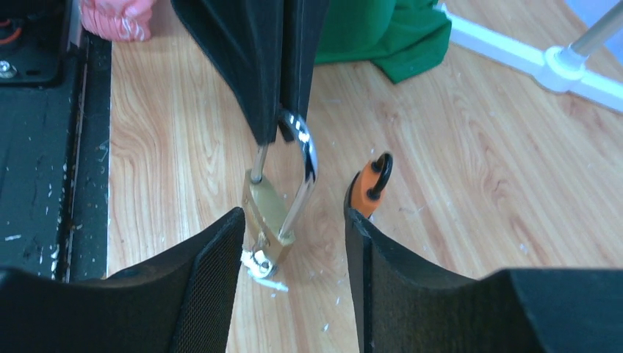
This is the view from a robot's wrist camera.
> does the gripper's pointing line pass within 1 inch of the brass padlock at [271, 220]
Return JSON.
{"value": false}
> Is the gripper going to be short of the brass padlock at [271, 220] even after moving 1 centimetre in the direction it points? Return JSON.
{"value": true}
